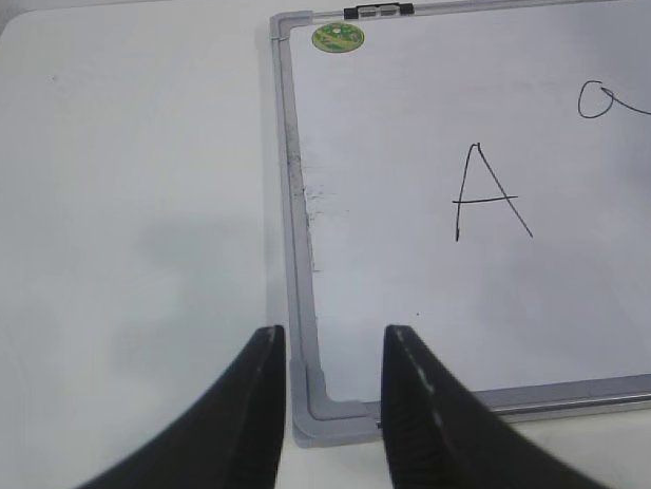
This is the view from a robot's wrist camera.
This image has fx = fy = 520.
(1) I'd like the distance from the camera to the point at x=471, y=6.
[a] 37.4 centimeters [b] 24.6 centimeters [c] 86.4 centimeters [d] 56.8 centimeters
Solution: d
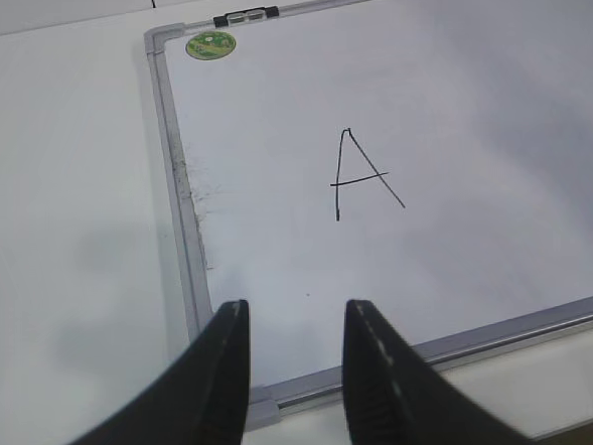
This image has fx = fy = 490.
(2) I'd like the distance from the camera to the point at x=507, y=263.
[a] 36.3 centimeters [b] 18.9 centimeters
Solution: a
